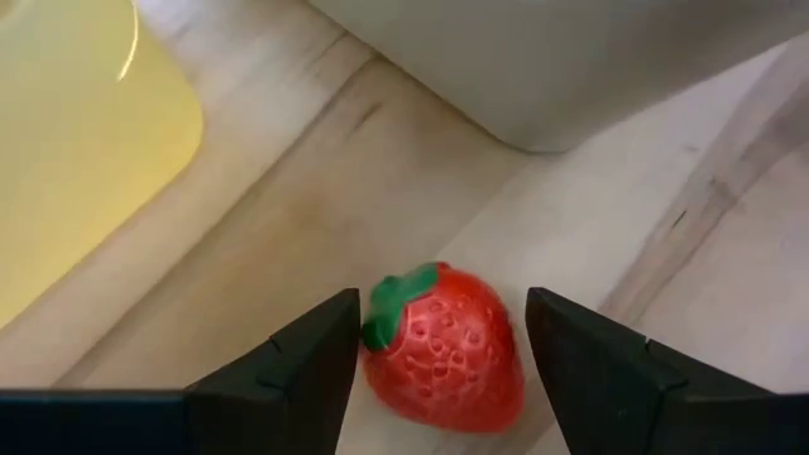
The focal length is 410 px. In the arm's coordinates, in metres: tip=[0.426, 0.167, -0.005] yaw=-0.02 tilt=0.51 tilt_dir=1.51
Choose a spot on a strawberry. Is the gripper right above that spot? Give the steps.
Strawberry: at (445, 344)
Spot straight below the gripper: (445, 302)
Error right in the image ≈ -0.002 m
Error up in the image ≈ -0.009 m
Image right, in the arm's axes = (cos(yaw), sin(yaw)) = (cos(-0.02), sin(-0.02)) = (1.000, -0.020)
Image up, in the arm's axes = (-sin(yaw), cos(yaw)) = (0.020, 1.000)
Move = error right × image right + error up × image up = -0.002 × (1.000, -0.020) + (-0.009) × (0.020, 1.000) = (-0.002, -0.009) m
Goal = tip + move = (0.426, 0.167) + (-0.002, -0.009) = (0.424, 0.158) m
Length of the move = √((-0.002)² + (-0.009)²) = 0.009 m
Lined up (within 0.02 m)? 0.009 < 0.02, so yes
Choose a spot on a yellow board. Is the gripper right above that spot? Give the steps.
Yellow board: at (76, 139)
Spot straight below the gripper: (445, 302)
Error right in the image ≈ -0.079 m
Error up in the image ≈ 0.033 m
Image right, in the arm's axes = (cos(yaw), sin(yaw)) = (cos(-0.02), sin(-0.02)) = (1.000, -0.020)
Image up, in the arm's axes = (-sin(yaw), cos(yaw)) = (0.020, 1.000)
Move = error right × image right + error up × image up = -0.079 × (1.000, -0.020) + 0.033 × (0.020, 1.000) = (-0.078, 0.035) m
Goal = tip + move = (0.426, 0.167) + (-0.078, 0.035) = (0.348, 0.202) m
Length of the move = √((-0.078)² + 0.035²) = 0.085 m
Lined up (within 0.02 m)? 0.085 ≥ 0.02, so no
